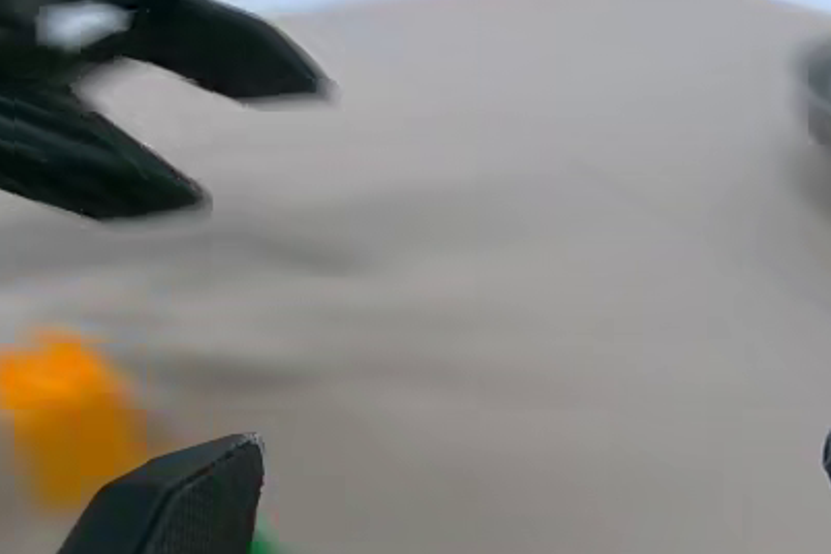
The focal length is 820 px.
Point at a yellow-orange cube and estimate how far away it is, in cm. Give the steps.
Pixel: (58, 410)
Edge pixels: (13, 440), (121, 375)
Span in the image = sqrt((121 - 13)^2 + (440 - 375)^2) = 126 px
True span ≈ 3.1 cm
Distance = focal length * true span / span in the image = 820 * 3.1 / 126 = 20.2 cm
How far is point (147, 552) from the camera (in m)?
0.067
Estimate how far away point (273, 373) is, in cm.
28.2
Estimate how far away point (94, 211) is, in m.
0.200
